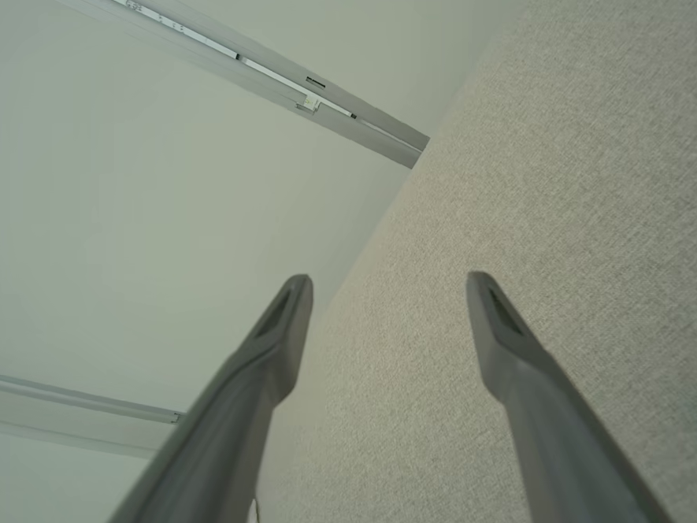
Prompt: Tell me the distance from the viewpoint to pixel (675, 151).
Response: About 16.2 centimetres from the camera.

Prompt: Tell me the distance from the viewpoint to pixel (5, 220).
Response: About 82.6 centimetres from the camera.

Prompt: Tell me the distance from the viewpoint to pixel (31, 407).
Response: About 109.6 centimetres from the camera.

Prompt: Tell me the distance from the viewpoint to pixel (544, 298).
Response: About 20.2 centimetres from the camera.

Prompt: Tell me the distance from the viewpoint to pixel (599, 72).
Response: About 21.8 centimetres from the camera.

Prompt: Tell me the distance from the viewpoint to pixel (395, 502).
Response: About 26.4 centimetres from the camera.

